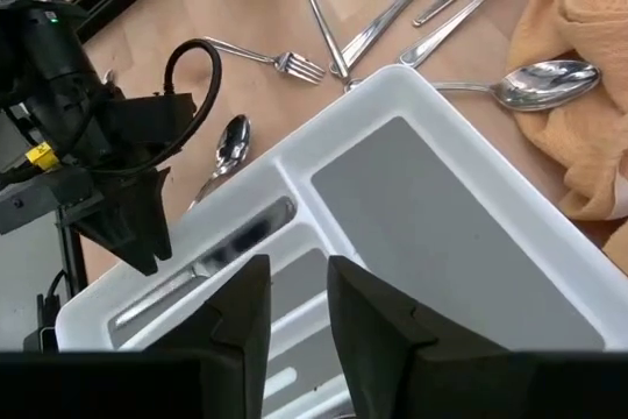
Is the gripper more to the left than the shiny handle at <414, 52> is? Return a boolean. True
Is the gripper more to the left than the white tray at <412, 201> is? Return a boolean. True
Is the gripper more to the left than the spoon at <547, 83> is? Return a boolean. True
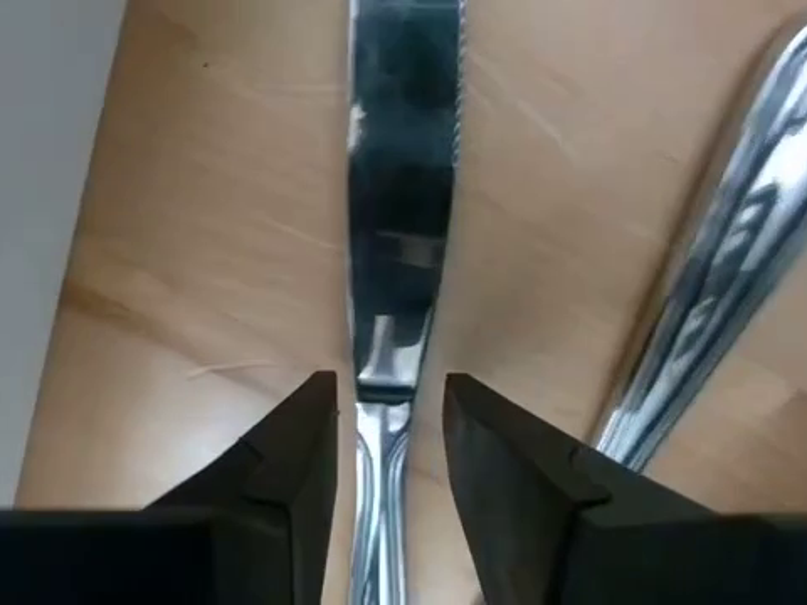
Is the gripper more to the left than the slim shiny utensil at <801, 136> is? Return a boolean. True
